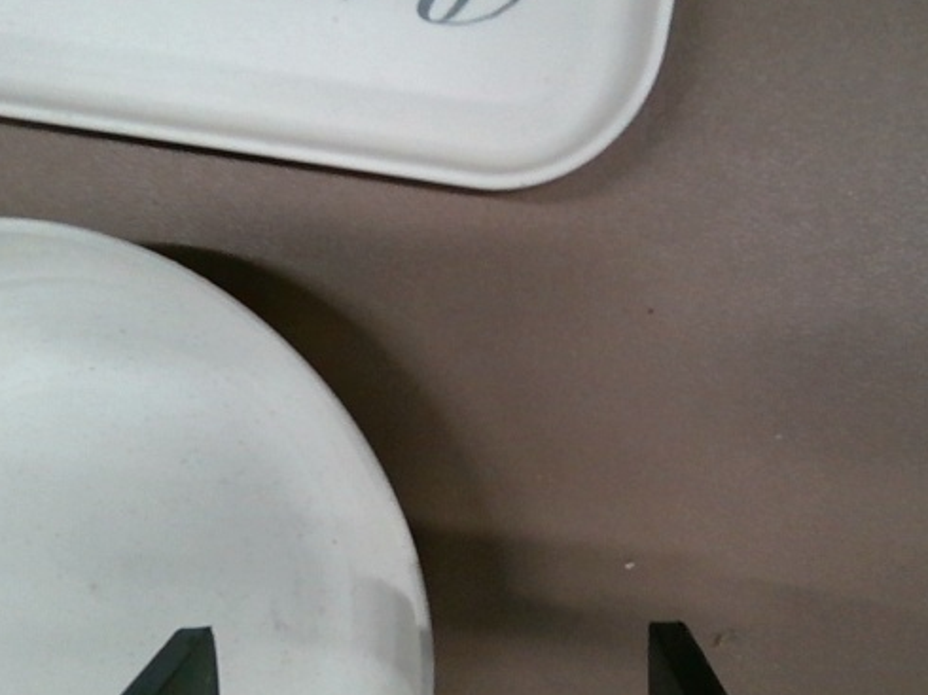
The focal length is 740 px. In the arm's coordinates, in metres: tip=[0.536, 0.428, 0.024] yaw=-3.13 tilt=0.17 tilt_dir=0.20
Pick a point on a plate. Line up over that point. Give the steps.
Plate: at (112, 466)
Going straight down, the gripper lands at: (433, 637)
Error right in the picture ~ -0.093 m
Error up in the picture ~ 0.030 m
Picture right, in the arm's axes = (cos(yaw), sin(yaw)) = (cos(-3.13), sin(-3.13)) = (-1.000, -0.012)
Picture up, in the arm's axes = (-sin(yaw), cos(yaw)) = (0.012, -1.000)
Move = error right * picture right + error up * picture up = -0.093 * (-1.000, -0.012) + 0.030 * (0.012, -1.000) = (0.093, -0.029) m
Goal = tip + move = (0.536, 0.428) + (0.093, -0.029) = (0.629, 0.399) m
Length of the move = sqrt(0.093**2 + (-0.029)**2) = 0.097 m
Already lined up (within 0.02 m)? 0.097 >= 0.02, so no
